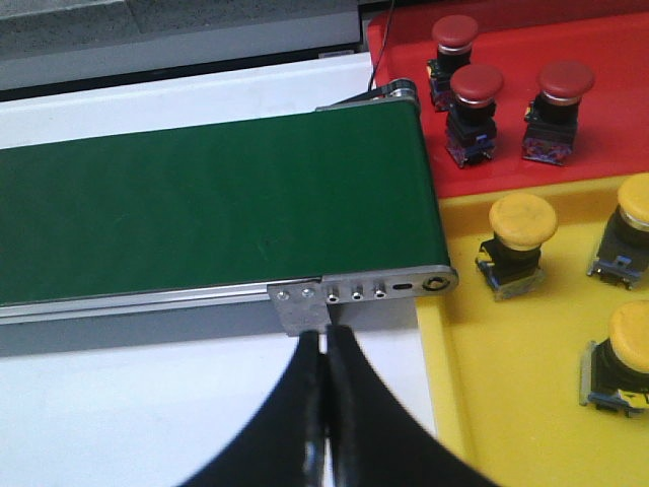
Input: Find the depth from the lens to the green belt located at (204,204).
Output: 0.345 metres.
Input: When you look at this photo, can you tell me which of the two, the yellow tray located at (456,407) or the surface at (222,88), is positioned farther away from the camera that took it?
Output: The surface at (222,88).
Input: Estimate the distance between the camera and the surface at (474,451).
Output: 0.288 metres.
